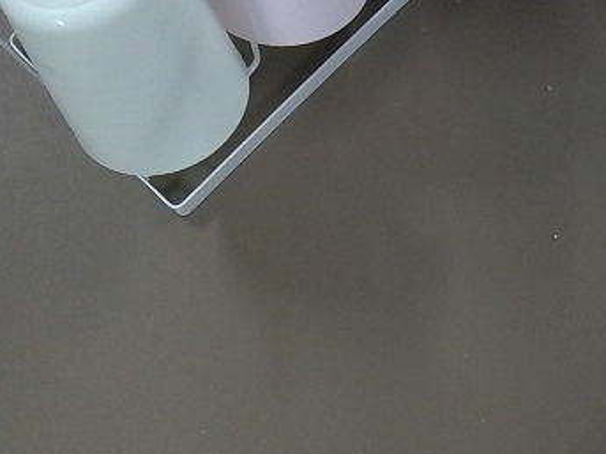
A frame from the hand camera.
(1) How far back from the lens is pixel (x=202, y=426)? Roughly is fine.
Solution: Approximately 16 inches.
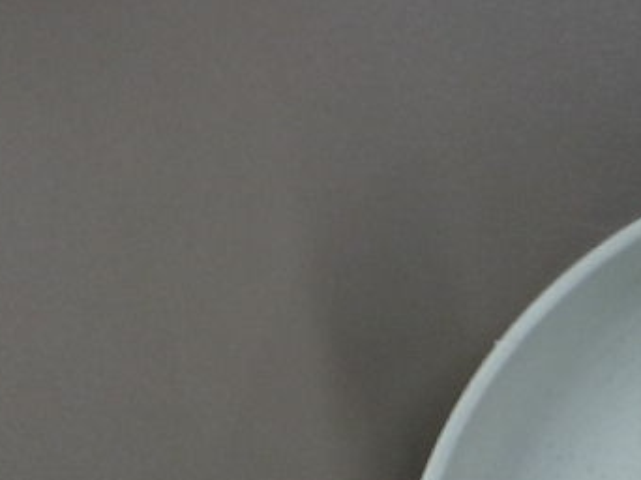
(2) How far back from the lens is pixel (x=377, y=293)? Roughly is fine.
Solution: Approximately 7 inches.
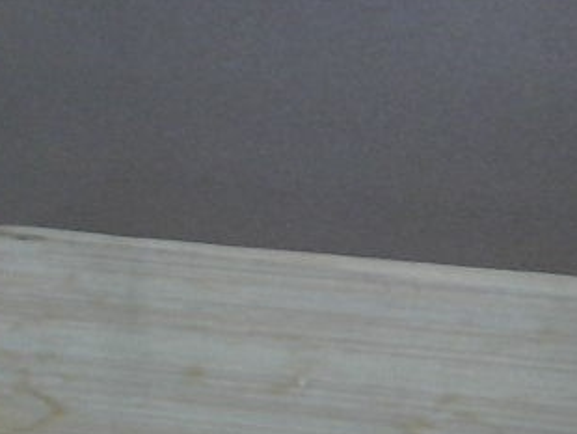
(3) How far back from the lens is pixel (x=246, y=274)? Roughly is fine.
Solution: Approximately 7 inches.
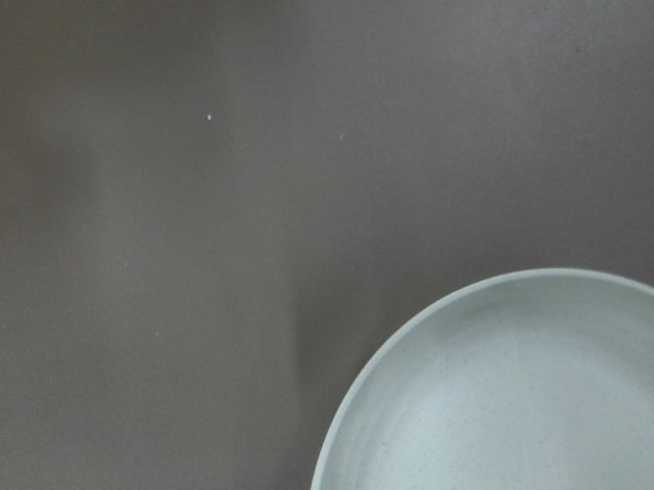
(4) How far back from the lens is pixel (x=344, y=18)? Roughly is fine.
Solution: Approximately 9 inches.
